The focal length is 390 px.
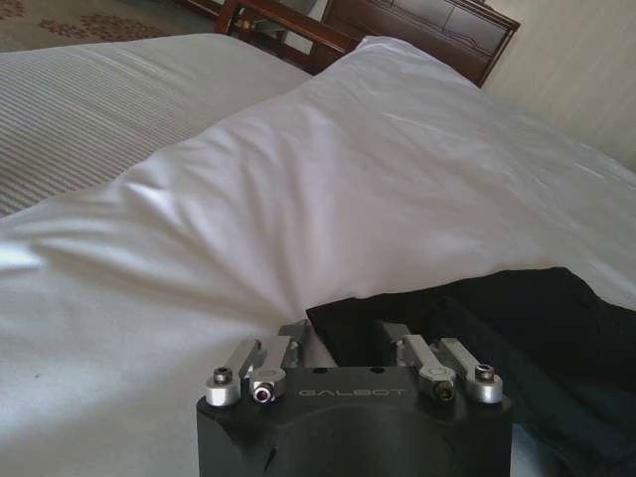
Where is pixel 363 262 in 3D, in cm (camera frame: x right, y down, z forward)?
(2.8, 1.2, 25.7)

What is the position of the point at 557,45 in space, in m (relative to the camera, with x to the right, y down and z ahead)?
(1.650, -1.382, 2.708)

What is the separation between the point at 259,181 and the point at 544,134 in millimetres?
888

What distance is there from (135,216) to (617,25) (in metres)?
3.44

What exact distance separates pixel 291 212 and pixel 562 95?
3.31 metres

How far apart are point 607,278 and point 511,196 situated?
13.0 centimetres

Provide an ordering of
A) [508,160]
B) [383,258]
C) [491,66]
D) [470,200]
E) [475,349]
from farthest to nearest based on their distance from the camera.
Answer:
[491,66]
[508,160]
[470,200]
[383,258]
[475,349]

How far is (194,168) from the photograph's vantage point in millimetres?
260

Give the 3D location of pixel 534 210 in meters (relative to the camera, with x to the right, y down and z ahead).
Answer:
(0.248, -0.039, 0.453)

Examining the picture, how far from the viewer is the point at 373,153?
1.293 ft

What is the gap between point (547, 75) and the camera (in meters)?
2.81

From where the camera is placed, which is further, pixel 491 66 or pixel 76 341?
pixel 491 66

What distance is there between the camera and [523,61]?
110.37 inches

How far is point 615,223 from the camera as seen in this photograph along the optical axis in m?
0.56

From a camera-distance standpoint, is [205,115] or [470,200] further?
[205,115]

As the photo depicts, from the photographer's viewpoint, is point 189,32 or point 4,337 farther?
point 189,32

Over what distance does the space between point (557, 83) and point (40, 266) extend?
11.251ft

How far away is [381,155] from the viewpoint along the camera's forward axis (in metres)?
0.40

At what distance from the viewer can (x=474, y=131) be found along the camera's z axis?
0.63 m

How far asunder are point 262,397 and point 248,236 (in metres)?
0.13

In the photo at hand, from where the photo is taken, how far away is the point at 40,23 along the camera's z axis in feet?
6.06

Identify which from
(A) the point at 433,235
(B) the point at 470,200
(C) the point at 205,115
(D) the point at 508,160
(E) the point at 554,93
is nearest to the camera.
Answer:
(A) the point at 433,235

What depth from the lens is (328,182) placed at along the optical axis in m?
0.32
